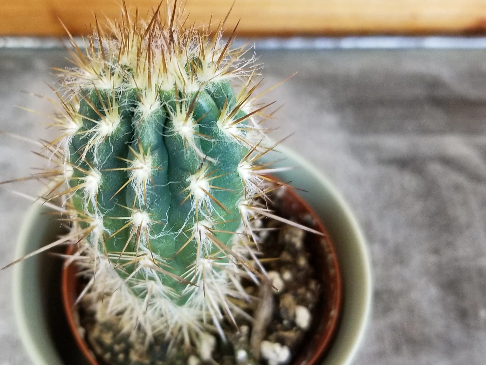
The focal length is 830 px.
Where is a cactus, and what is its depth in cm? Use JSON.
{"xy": [160, 172], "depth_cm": 16.4}
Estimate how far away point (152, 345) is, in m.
0.213
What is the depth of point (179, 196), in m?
0.167
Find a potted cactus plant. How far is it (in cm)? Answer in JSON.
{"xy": [177, 242], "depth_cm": 17.3}
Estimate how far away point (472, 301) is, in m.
0.263
